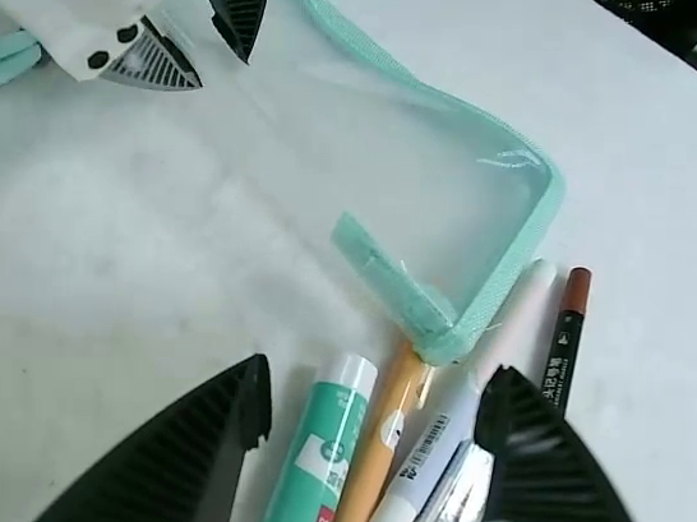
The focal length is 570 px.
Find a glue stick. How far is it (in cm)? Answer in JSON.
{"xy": [324, 463], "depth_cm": 17.2}
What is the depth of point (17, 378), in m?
0.17
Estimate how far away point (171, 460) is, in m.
0.10
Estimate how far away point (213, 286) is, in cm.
20.4
